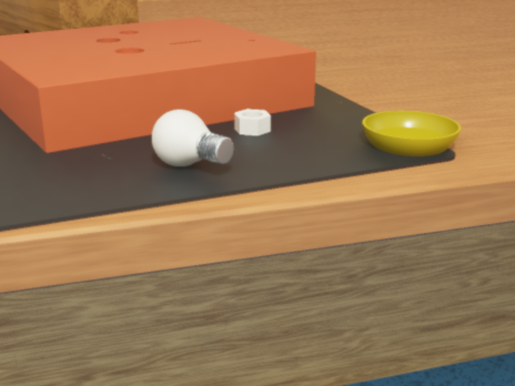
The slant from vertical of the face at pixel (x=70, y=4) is 0°.
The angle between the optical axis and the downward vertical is 67°.
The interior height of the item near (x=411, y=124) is 0.3 inches.
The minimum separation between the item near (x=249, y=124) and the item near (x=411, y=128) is 2.2 inches.
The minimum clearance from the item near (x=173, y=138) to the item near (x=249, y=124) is 1.8 inches.
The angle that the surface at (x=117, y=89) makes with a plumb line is 0°.
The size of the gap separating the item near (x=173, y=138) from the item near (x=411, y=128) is 3.3 inches.
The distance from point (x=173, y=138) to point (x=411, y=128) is 6.0 inches.
